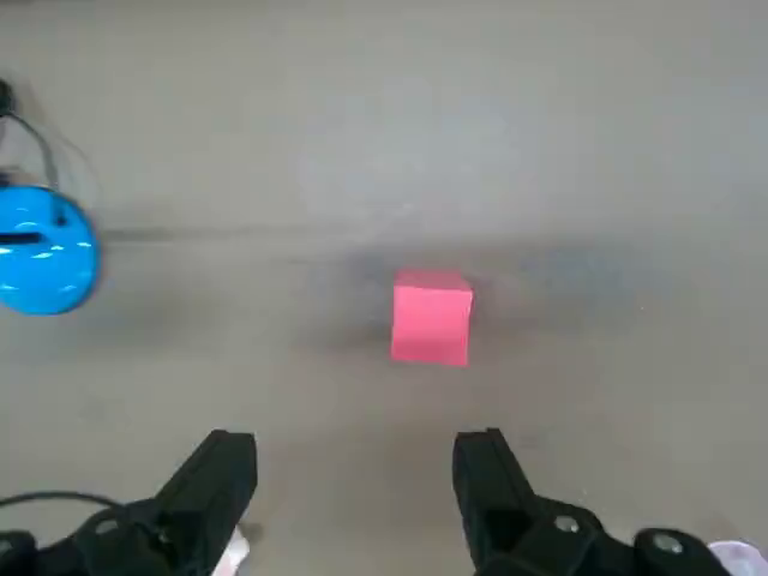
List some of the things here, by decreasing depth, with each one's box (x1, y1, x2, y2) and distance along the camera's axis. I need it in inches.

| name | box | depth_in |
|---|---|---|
| blue round object | [0, 186, 100, 316] | 19.2 |
| pink cube | [391, 270, 473, 366] | 14.0 |

